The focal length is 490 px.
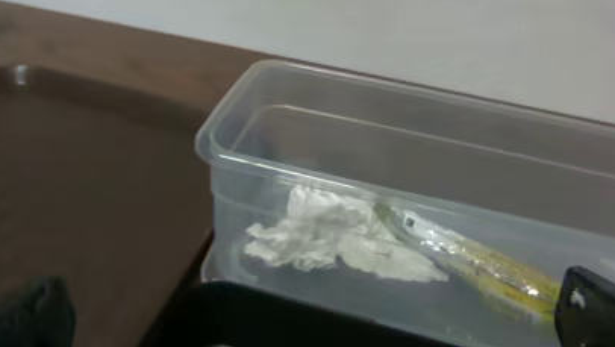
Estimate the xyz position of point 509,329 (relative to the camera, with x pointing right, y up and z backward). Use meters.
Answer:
(0.111, -0.085, -0.277)

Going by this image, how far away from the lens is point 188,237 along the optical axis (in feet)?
1.102

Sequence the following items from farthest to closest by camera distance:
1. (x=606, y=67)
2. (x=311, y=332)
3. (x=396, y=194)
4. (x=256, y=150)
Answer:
(x=606, y=67)
(x=256, y=150)
(x=311, y=332)
(x=396, y=194)

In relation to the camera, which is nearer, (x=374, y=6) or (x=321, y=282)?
(x=321, y=282)

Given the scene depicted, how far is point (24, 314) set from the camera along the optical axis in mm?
82

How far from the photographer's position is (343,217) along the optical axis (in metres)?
0.260

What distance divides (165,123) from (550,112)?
441 mm

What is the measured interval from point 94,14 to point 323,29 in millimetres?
317

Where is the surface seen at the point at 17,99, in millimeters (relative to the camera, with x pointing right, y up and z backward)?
(-270, 69, -449)

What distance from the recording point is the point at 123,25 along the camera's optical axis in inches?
25.47

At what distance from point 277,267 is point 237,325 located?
0.040 meters

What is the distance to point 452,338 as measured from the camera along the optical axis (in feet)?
0.939

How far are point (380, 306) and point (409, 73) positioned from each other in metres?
0.375

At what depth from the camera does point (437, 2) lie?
542 millimetres

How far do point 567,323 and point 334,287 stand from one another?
199mm

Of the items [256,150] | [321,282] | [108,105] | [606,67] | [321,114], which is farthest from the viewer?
[606,67]

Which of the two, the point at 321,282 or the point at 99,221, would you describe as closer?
the point at 321,282

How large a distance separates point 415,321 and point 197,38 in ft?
1.576

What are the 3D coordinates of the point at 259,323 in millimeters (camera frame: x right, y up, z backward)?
(-25, -78, -264)

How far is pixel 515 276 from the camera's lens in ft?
0.848

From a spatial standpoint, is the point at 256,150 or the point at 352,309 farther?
the point at 256,150

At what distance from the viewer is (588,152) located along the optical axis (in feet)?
1.100

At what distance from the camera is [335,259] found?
0.278 m
